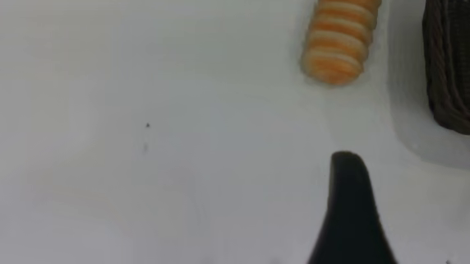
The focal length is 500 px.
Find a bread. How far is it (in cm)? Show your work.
Position in the image: (343, 20)
Edge pixels: (313, 11), (374, 28)
Span in the image = sqrt((374 - 313)^2 + (28 - 11)^2) = 63 px
True span ≈ 6.4 cm
Depth = focal length * true span / span in the image = 500 * 6.4 / 63 = 50.8 cm
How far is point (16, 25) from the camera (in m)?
0.52
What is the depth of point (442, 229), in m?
0.46
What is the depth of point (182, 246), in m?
0.44
